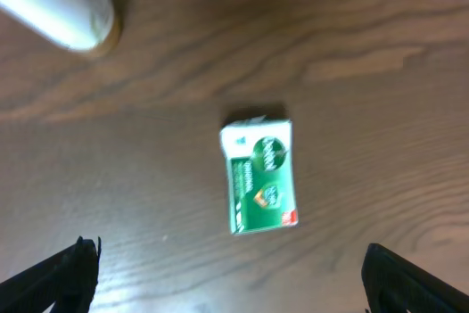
For the fingertips to be even with the green Dettol soap pack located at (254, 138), the arm must advance 14.0 cm.
Relative to the gripper, the green Dettol soap pack is on the right.
